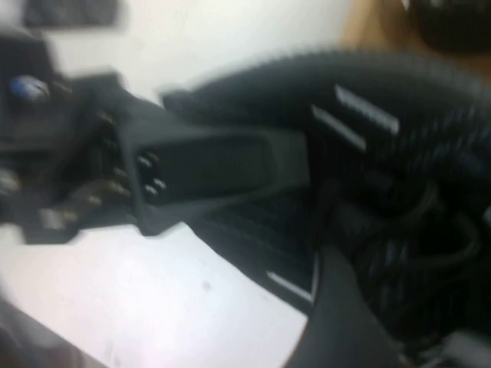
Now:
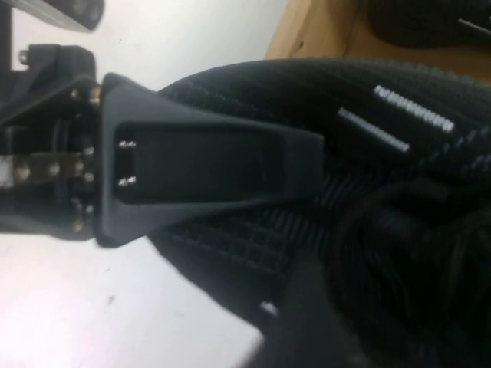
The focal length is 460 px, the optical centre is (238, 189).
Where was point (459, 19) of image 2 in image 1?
out of view
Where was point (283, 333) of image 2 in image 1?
on the gripper
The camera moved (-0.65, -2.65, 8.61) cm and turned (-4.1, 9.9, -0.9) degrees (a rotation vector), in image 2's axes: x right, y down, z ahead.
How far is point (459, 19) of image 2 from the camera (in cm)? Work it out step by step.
Same point in image 1: out of view, so can't triangulate
Depth: about 34.6 cm
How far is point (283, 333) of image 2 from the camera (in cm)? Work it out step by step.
Same point in image 1: it moves with the camera, so can't triangulate
Depth: about 7.9 cm
